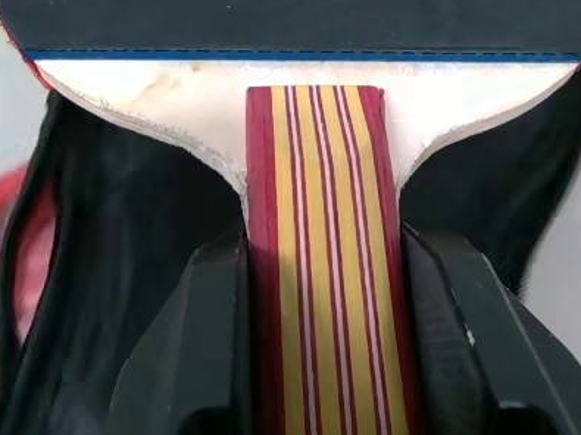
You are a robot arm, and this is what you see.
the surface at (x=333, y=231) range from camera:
8.7cm.
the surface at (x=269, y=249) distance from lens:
8.4cm.
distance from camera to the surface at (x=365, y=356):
7.7cm.
